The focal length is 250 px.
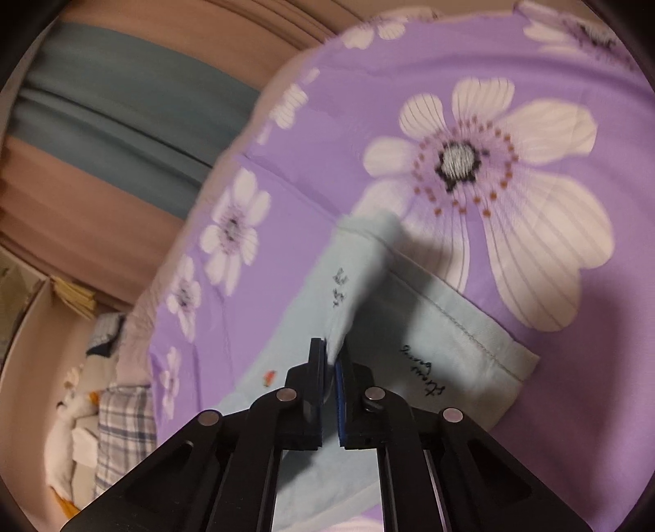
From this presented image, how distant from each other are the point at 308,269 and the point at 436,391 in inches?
6.87

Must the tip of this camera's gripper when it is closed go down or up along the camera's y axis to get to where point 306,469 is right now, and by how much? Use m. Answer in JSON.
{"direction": "down", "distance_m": 0.103}

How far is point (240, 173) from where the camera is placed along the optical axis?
1.565 feet

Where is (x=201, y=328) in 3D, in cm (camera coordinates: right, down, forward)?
(-27.3, 10.6, 49.5)

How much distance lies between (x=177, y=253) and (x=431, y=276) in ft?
3.904

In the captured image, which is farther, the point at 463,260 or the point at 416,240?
the point at 416,240

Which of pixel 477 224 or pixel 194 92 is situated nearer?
pixel 477 224

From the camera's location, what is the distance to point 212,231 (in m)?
0.517

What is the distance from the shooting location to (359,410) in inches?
2.93

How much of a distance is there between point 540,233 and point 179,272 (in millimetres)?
753

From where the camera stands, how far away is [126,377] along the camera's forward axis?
0.782 metres

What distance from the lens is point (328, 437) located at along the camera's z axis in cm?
14.1

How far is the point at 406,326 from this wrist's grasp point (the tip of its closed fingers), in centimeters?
4.3

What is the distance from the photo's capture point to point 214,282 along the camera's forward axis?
0.481 m

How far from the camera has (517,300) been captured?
97 mm

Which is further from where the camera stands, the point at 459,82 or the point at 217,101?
the point at 217,101

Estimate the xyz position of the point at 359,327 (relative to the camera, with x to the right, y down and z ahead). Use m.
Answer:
(0.020, 0.029, 0.150)

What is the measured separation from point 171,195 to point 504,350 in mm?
1432

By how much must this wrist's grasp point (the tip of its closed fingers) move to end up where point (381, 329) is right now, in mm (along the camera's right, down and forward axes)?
(30, -8, 11)

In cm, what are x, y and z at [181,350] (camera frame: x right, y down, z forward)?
(-42.7, 20.8, 63.4)

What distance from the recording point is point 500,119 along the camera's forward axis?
0.419 feet

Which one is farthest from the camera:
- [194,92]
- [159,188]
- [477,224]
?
[159,188]

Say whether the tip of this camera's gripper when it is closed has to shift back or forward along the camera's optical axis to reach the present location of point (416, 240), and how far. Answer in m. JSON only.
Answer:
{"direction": "forward", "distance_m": 0.032}

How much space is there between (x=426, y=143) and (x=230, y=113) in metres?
1.163

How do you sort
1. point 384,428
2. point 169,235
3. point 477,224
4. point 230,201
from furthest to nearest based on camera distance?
point 169,235 > point 230,201 > point 477,224 > point 384,428

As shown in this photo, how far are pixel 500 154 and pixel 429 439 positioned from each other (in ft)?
0.559

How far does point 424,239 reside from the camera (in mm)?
157
